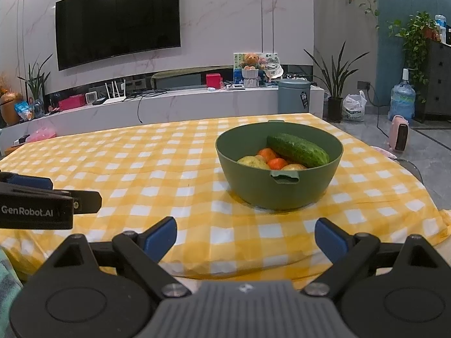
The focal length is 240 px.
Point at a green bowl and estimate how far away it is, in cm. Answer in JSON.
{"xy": [276, 190], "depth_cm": 30.3}
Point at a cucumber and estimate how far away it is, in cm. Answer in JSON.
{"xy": [301, 151], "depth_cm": 34.9}
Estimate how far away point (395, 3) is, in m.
1.87
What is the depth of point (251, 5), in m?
1.80
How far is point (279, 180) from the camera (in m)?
0.28
